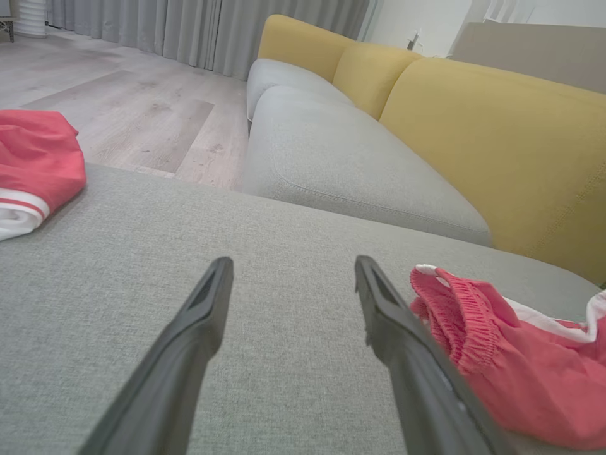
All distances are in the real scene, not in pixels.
Query: How far do you reckon the point at column 60, row 48 is from the point at column 121, row 43?
Result: 0.970 m.
Query: How far do you reckon the point at column 469, row 250 is from the point at column 5, row 242?
Result: 0.545 m.
Query: How far do you reckon the point at column 308, row 64 is from the point at column 553, row 393?
Result: 2.793 m.
Query: Estimate the distance between the camera and the point at column 5, row 242.
Result: 0.217 m.
Query: how far away is the point at column 469, row 250 from the camera in this shot
Result: 0.476 m.
Query: How far back from the lens is the point at column 121, row 43?
Result: 3.054 m.
